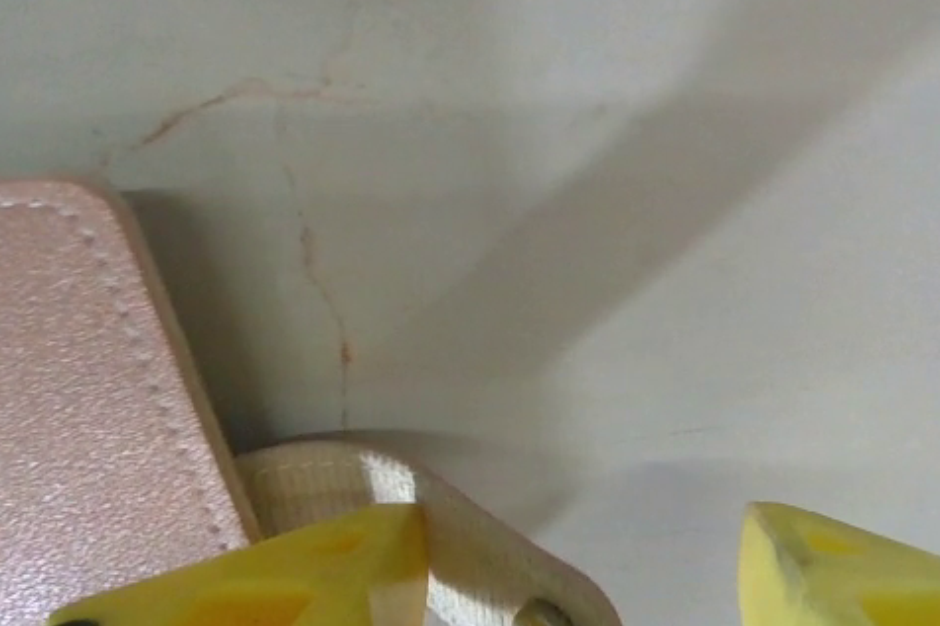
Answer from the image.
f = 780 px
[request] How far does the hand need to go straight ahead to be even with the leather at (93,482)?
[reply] About 0.7 centimeters
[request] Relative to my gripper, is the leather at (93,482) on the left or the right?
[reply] Left
